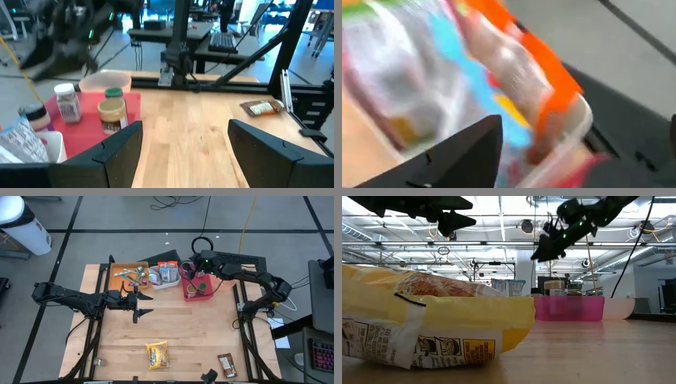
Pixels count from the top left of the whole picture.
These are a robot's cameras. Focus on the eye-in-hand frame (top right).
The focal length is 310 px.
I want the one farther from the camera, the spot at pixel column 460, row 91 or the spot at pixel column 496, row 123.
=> the spot at pixel column 460, row 91
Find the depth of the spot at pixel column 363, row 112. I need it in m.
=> approximately 0.282 m
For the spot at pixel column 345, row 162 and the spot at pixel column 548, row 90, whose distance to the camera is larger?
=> the spot at pixel column 345, row 162
